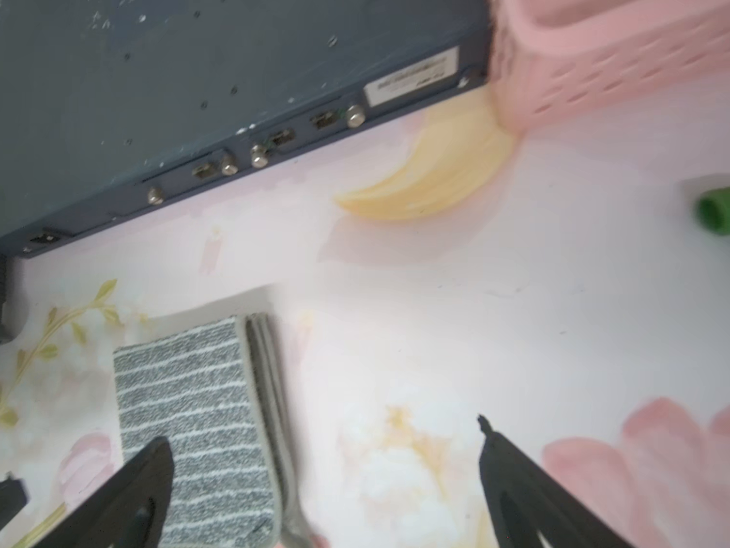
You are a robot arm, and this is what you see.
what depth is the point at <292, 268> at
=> That's 0.228 m.
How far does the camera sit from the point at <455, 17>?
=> 0.173 m from the camera.
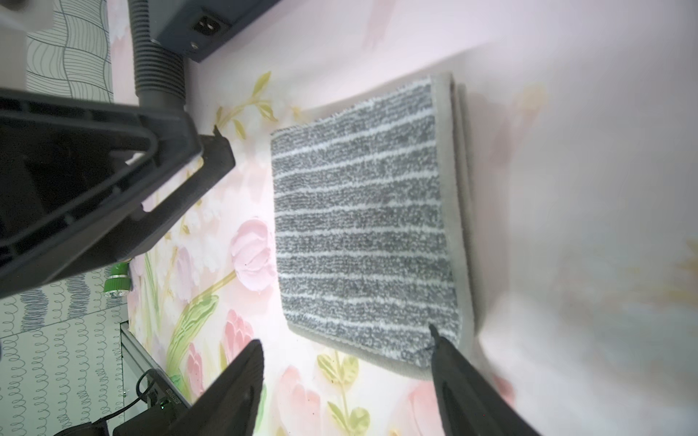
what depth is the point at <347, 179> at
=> That's 0.143 m.
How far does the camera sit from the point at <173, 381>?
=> 0.373 m from the camera.
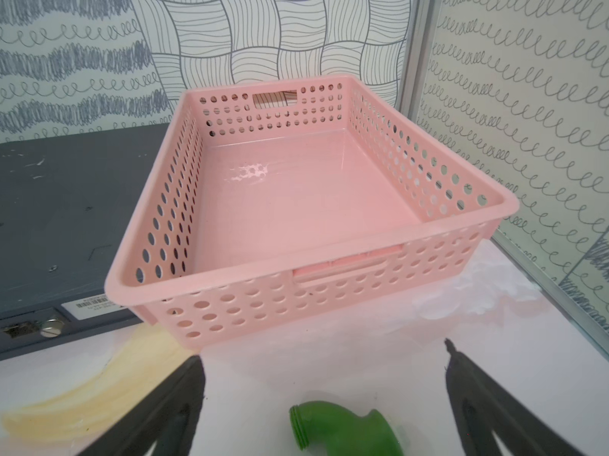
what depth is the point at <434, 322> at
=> That's 0.201 m.
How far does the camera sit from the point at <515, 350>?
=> 0.183 m from the camera.
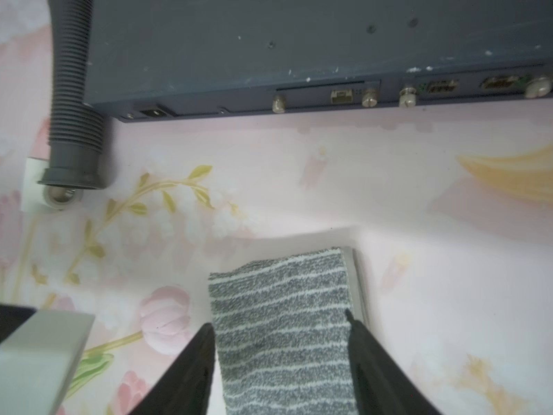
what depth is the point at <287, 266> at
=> That's 0.192 m.
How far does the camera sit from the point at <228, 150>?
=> 0.230 m from the camera.
